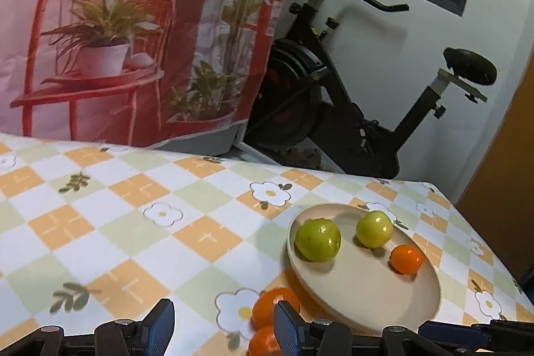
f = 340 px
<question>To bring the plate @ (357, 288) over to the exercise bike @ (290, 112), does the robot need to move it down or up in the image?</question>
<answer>up</answer>
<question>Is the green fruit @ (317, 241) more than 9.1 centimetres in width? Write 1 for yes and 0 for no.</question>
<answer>0</answer>
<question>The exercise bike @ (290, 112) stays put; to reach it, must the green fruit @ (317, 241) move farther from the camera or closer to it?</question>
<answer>farther</answer>
